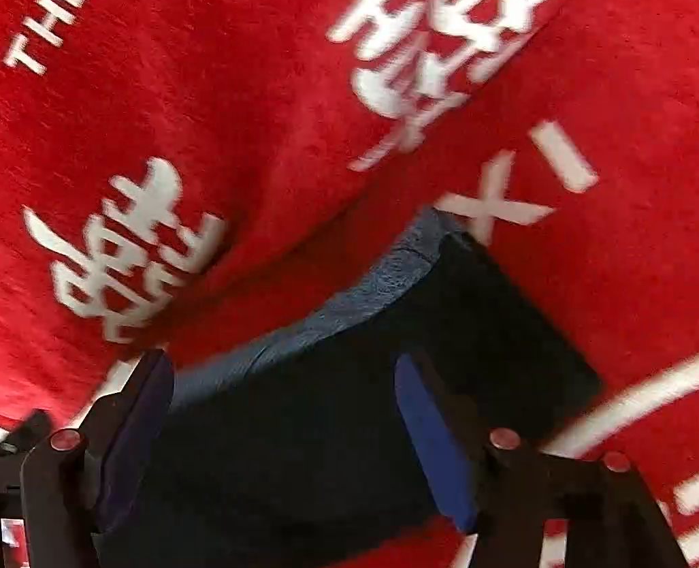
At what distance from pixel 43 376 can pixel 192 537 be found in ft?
0.933

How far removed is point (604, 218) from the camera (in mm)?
200

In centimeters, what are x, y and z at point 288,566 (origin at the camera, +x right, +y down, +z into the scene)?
(-3.7, 22.1, 26.9)

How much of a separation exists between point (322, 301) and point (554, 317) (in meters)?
0.169

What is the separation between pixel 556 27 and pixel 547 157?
3.60 inches

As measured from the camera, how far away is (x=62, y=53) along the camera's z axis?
192 millimetres

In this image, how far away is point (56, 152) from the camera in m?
0.241

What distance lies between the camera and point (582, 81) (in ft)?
0.682

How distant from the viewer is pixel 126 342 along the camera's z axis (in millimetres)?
395

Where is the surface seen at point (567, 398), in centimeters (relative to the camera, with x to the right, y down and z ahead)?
(12.0, 6.3, 19.9)

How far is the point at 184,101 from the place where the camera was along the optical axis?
24.4 centimetres

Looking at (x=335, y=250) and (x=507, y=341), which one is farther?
(x=335, y=250)

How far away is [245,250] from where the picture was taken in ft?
1.120

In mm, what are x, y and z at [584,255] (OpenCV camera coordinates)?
(131, -13, 206)

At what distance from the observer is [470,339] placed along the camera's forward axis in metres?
0.241

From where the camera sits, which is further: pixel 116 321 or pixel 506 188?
pixel 116 321

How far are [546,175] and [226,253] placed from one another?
0.255m

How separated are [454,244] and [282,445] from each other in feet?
0.643

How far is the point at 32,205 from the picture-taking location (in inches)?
10.36

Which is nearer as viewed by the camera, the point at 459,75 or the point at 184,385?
the point at 459,75

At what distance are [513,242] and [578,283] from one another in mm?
48
